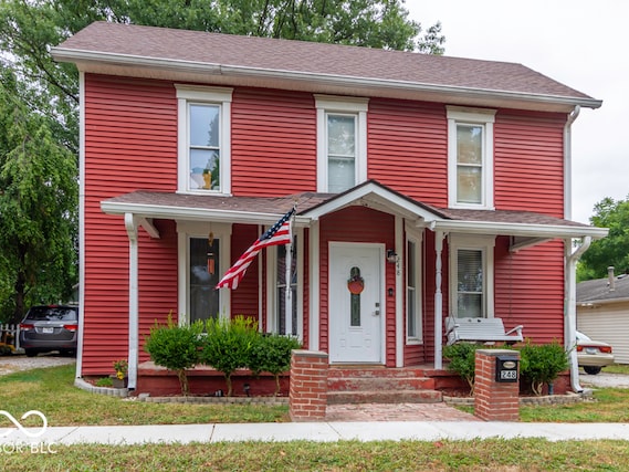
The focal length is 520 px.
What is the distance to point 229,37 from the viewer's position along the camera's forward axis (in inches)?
471

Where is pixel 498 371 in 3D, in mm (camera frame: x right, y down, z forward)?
(2282, 1692, 6526)

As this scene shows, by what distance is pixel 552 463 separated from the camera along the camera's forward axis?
476 cm

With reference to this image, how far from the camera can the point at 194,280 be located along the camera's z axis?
9.14 metres

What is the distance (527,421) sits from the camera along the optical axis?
661 centimetres

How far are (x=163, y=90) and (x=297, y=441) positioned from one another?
6594mm

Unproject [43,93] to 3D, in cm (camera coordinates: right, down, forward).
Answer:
(-937, -493, 1799)

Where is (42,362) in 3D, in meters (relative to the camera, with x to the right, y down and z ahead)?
(-6.20, 2.87, 11.86)

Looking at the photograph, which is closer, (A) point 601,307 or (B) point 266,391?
(B) point 266,391

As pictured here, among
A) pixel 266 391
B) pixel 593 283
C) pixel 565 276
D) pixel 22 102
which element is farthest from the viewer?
pixel 593 283

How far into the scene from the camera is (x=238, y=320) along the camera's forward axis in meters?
7.59

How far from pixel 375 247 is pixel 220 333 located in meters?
3.03

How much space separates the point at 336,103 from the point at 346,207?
2375mm

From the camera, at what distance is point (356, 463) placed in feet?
15.0

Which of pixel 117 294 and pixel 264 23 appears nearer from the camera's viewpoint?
pixel 117 294

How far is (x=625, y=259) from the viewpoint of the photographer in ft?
109

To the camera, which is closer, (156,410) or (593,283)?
(156,410)

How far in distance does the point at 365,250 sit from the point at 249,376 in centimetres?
281

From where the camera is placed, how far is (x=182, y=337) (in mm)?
7217

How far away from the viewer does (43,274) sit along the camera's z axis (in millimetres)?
15455

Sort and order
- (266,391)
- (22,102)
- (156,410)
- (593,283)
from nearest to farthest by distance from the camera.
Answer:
(156,410) < (266,391) < (22,102) < (593,283)

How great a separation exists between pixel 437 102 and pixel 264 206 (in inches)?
162

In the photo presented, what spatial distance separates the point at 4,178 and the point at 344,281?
976 cm
